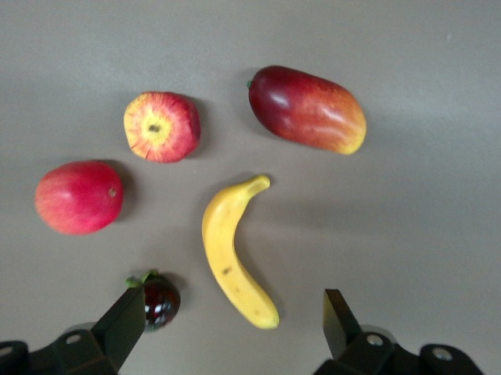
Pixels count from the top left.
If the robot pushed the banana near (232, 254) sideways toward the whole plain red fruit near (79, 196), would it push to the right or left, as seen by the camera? left
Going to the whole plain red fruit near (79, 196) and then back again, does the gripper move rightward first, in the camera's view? no
